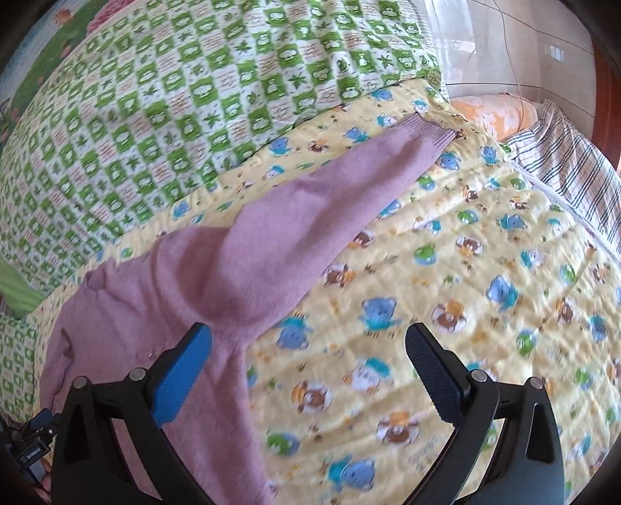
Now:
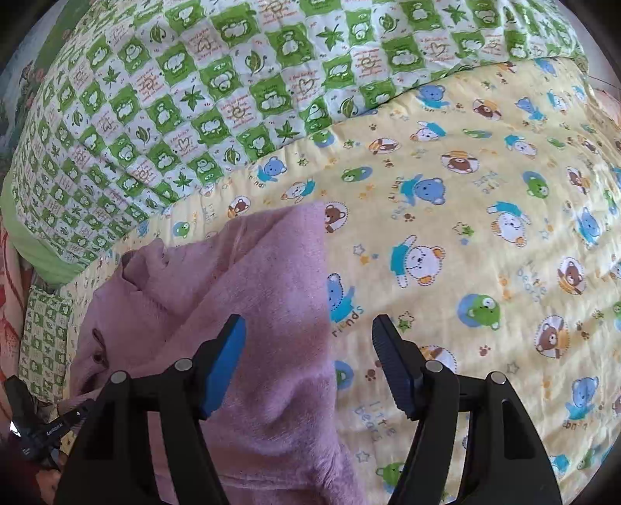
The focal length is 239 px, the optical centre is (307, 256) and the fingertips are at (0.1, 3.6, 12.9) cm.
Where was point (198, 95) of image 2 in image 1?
[137, 161]
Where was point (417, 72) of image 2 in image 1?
[267, 132]
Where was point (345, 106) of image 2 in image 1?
[225, 162]
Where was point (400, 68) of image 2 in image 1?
[257, 131]
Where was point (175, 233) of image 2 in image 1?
[123, 255]
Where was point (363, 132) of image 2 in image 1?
[233, 179]
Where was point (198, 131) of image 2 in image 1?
[137, 185]
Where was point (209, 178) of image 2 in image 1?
[144, 217]
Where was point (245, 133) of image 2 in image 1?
[165, 185]
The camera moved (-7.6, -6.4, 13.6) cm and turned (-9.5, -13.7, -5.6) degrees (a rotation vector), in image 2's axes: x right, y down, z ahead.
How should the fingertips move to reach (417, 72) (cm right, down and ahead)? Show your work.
In image 1: (267, 132)
Lens distortion: too large to triangulate
Depth: about 17.5 cm
Right of the camera: about 11.5 cm
Down from the camera: about -19.3 cm
From the fingertips = (right, down, depth) - fingertips = (11.5, -19.3, 17.5) - (0.1, 3.6, 12.9) = (11.4, -22.9, 4.6) cm
Between the fingers? no
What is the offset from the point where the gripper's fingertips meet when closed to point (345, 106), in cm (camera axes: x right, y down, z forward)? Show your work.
In image 1: (225, 162)
Lens distortion: too large to triangulate
Depth: about 22.7 cm
Right of the camera: about 4.2 cm
Down from the camera: about -16.7 cm
From the fingertips = (right, down, depth) - fingertips = (4.2, -16.7, 22.7) - (0.1, 3.6, 12.9) = (4.1, -20.3, 9.8) cm
Between the fingers? no
